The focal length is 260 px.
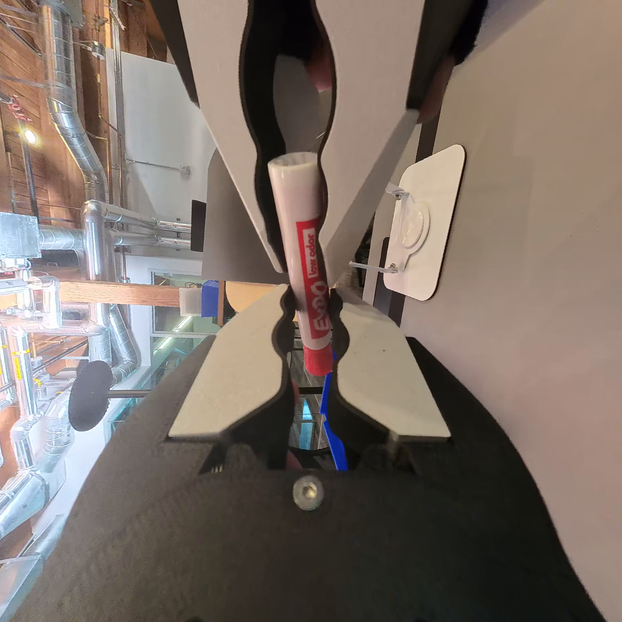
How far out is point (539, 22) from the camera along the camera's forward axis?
26.8cm

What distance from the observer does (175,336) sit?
3.891 metres

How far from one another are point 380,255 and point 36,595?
1.960 ft

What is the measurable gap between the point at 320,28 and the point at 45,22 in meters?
3.866

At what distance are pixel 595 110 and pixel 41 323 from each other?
3.144 meters

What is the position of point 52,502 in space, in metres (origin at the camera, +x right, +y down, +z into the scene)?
(-2.778, 2.066, 2.809)

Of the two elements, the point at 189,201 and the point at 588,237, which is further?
the point at 189,201

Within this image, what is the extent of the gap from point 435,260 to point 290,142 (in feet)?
1.144

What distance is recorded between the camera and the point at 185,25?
7.4 centimetres

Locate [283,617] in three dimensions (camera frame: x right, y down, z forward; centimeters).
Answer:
(-0.4, 4.3, 3.6)

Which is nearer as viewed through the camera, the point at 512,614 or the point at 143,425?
the point at 512,614

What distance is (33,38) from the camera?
9.123 feet

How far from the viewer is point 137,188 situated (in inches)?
154.61

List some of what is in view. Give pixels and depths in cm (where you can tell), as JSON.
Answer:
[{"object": "white marker", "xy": [296, 215], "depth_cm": 9.1}, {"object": "clear mount", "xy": [427, 222]}]

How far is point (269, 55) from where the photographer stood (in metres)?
0.080

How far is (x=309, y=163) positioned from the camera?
0.267ft

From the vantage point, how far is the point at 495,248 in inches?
12.01

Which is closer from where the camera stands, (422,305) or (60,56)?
(422,305)
